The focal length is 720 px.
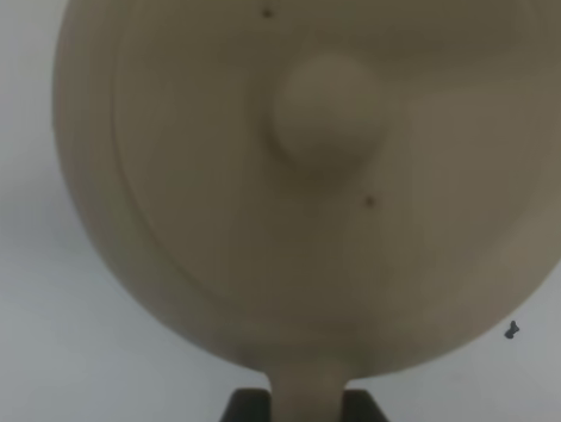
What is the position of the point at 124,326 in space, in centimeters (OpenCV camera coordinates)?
(-5.4, 4.0, 25.2)

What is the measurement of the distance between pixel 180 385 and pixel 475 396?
10.5cm

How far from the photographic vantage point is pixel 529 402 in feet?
0.840

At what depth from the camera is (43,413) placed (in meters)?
0.260

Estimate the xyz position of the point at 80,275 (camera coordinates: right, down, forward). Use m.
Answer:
(-0.069, 0.023, 0.251)

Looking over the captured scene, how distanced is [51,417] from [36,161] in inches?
3.61

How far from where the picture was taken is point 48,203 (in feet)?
0.817

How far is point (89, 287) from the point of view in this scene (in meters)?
0.251

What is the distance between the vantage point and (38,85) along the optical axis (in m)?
0.245

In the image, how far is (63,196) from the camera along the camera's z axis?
248 millimetres

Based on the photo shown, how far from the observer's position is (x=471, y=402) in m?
0.260

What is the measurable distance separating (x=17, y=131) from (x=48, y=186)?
2.1 cm

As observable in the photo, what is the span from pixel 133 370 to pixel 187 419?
0.084ft

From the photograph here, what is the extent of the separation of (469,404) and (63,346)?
146 millimetres

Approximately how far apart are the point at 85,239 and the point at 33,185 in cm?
2.5

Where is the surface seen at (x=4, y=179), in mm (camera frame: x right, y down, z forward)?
(-94, -11, 249)

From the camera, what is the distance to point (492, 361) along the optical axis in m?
0.255

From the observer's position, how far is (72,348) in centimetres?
25.6
